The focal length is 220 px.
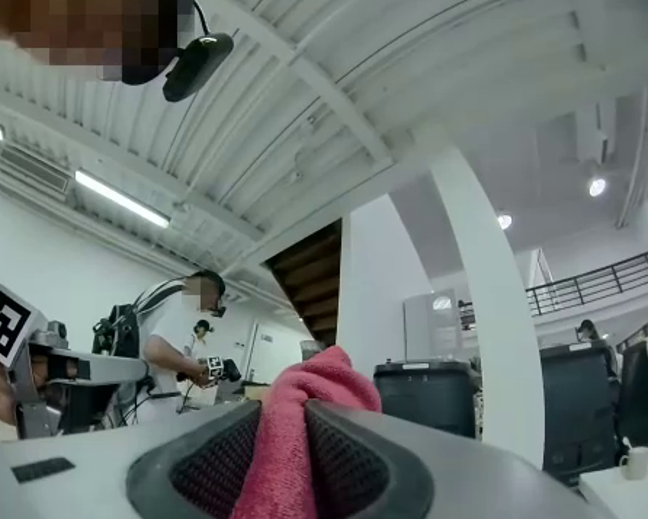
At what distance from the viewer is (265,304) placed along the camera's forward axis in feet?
13.657

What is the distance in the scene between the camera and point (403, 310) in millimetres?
2407

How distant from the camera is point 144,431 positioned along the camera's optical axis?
0.044 m

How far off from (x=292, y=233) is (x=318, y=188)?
1.832 feet

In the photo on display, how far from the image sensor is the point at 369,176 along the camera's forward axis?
5.908ft

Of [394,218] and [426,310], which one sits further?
[394,218]

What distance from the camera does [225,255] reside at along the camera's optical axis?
10.430ft

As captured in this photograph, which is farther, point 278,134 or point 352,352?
point 278,134

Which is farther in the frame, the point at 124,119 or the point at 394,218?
the point at 394,218

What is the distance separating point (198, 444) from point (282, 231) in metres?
2.401

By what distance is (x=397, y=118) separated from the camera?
1636mm

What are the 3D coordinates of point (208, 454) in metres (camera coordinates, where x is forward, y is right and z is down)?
(0.048, -0.036, 0.064)

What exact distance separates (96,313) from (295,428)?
370.1cm

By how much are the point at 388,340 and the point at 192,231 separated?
9.347ft

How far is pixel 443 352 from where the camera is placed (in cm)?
188.7

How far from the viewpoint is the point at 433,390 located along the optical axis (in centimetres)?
98.4

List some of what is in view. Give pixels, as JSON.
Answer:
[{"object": "cloth", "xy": [272, 505]}]

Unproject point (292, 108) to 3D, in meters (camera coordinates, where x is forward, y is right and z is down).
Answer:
(1.600, -0.203, -1.205)
